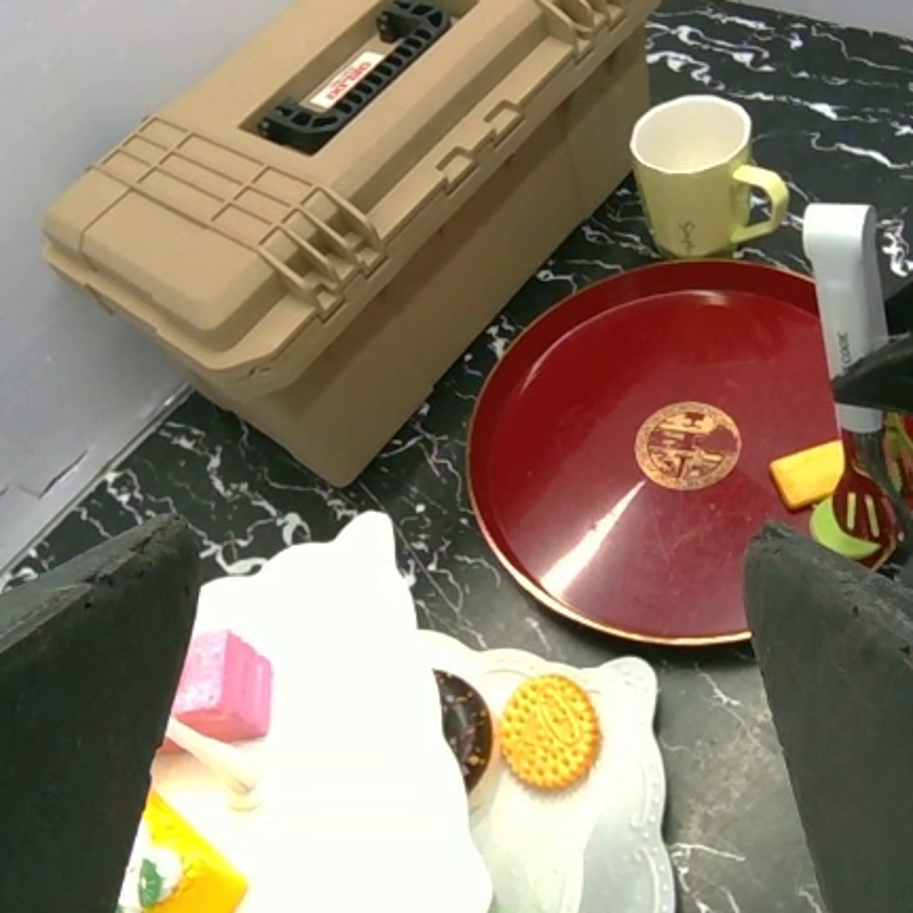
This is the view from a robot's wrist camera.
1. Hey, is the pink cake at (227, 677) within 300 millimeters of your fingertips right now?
yes
